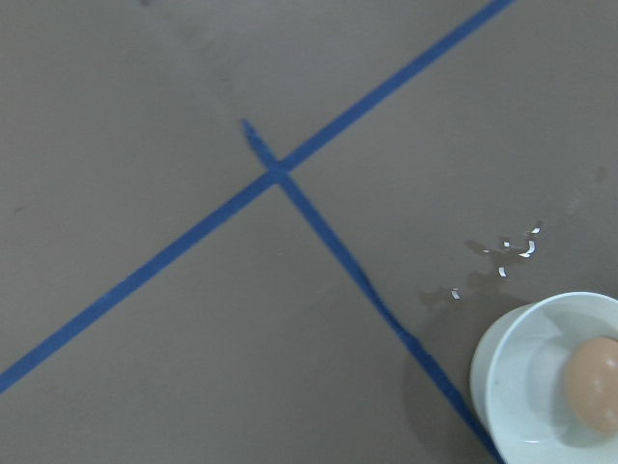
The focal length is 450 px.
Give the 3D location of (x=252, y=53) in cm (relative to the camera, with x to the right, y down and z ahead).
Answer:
(-3.9, -12.2, 30.4)

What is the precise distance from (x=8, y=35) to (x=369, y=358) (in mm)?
314

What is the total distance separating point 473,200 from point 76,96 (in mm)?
274

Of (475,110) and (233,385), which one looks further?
(475,110)

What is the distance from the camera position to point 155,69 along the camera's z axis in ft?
0.97

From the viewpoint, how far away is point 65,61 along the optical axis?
28.9 centimetres

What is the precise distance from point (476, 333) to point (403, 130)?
0.15 m

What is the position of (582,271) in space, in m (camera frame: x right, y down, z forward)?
(0.195, 0.026, 0.319)

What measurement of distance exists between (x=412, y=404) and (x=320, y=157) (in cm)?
17.6

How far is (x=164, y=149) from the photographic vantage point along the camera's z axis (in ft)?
0.96

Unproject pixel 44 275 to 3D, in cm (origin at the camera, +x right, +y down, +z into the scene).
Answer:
(-16.2, 2.5, 27.5)

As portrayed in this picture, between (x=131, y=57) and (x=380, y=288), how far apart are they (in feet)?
0.74

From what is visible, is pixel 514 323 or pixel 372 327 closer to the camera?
pixel 514 323

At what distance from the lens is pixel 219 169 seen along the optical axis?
0.968 ft

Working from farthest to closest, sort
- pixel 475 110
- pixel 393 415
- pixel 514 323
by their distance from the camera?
pixel 475 110 → pixel 393 415 → pixel 514 323

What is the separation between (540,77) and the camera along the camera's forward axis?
327 mm

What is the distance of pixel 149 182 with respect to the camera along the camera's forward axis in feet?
0.95

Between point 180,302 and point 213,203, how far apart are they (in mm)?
67

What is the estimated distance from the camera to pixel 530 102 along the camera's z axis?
1.064 ft

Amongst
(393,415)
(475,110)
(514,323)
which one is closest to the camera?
(514,323)

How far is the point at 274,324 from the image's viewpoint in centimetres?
29.1

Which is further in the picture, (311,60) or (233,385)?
(311,60)

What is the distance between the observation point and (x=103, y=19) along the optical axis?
0.967 ft
